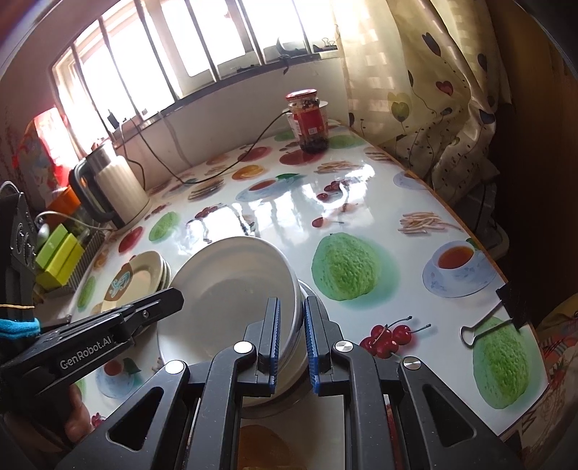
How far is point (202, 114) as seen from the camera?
0.548 metres

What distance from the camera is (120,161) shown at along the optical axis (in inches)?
16.75

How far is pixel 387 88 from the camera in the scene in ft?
1.259

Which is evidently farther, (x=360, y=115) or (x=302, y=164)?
(x=360, y=115)

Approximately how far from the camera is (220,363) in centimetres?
6.8

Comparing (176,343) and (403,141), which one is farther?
(403,141)

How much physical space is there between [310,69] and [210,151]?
0.400 meters

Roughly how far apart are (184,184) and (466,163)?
28.89 inches

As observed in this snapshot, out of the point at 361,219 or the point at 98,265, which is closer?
the point at 361,219

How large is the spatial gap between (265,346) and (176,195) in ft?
1.798

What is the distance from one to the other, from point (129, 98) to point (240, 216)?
1.999 feet

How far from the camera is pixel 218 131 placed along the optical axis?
1.948ft

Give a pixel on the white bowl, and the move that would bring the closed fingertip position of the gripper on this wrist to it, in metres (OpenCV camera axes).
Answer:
[231,297], offset (-0.044, 0.002, 0.031)

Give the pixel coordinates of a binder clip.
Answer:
[502, 311]

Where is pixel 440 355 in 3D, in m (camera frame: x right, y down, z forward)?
(0.127, 0.092, 0.138)

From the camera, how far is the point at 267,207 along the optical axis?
0.349 m

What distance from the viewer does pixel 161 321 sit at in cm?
14.2

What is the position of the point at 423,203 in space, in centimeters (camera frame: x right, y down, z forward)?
(18.2, -5.8, 25.8)

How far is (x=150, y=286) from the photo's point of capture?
25.7 cm
